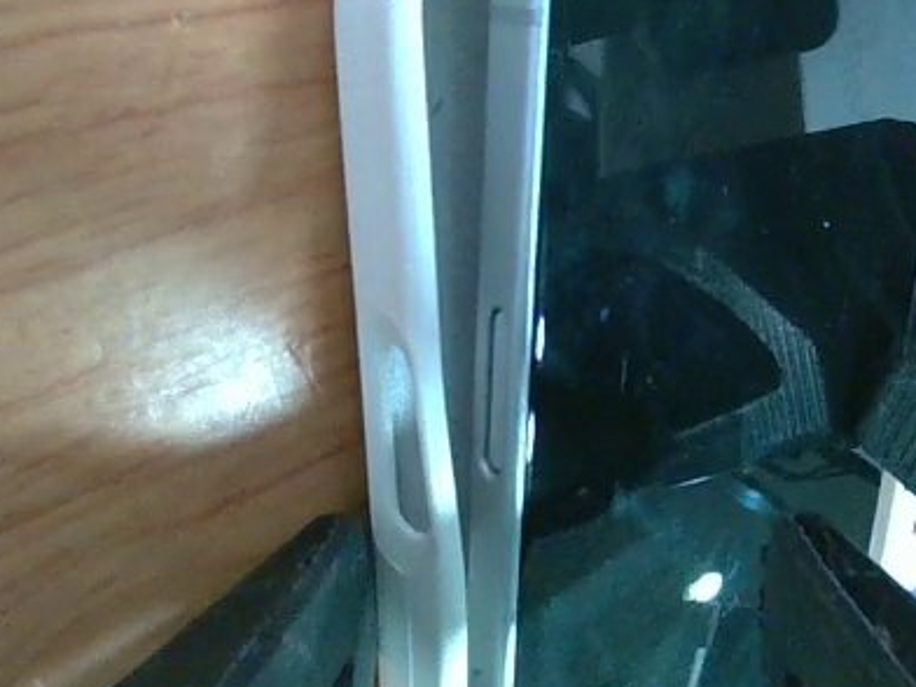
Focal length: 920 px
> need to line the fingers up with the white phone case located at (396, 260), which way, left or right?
Left.
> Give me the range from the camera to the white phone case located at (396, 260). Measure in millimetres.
Approximately 78 mm.
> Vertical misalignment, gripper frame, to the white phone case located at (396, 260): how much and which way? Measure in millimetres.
37 mm up.
